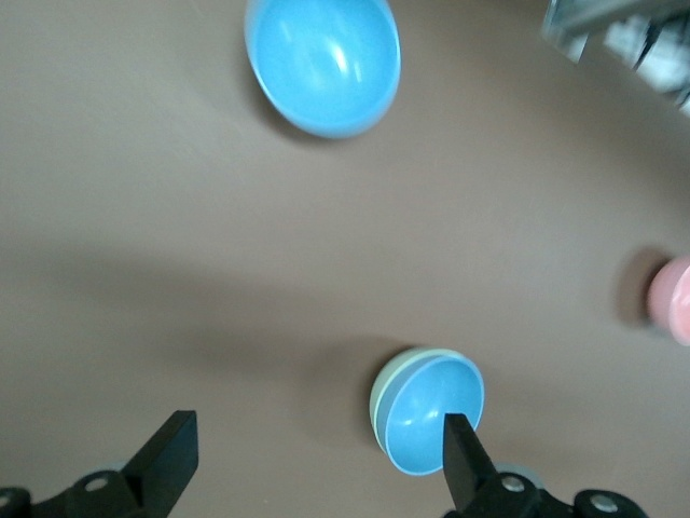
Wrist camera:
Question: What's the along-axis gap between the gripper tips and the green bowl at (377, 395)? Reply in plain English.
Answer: The green bowl at (377, 395) is 284mm ahead.

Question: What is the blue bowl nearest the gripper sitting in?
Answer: It is sitting inside a pale green bowl.

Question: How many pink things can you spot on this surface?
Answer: There is one pink thing, at the right edge.

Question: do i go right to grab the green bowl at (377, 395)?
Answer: yep

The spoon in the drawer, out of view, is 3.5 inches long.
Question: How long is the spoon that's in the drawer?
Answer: 3.5 inches

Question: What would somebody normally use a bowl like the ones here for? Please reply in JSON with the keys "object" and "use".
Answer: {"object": "bowl", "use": "holding or serving food"}

